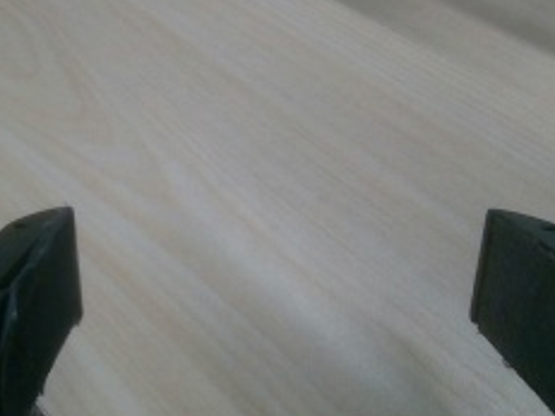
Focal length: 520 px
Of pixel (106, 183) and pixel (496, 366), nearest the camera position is pixel (496, 366).
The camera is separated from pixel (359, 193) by 15 cm.
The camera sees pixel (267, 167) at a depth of 16 cm.
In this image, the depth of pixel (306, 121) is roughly 16 cm.
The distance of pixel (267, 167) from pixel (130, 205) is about 4 cm.
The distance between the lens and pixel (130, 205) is 15 cm.
